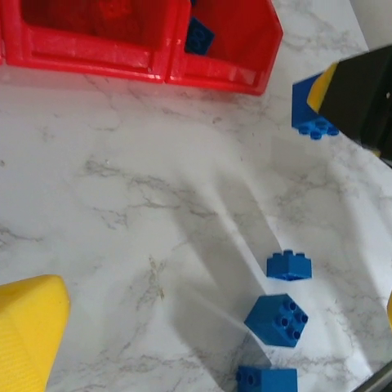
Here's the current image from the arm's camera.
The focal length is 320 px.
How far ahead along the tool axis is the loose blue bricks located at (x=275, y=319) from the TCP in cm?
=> 10.9
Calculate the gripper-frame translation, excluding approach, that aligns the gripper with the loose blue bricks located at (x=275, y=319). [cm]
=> 3.8 right, 14.4 down
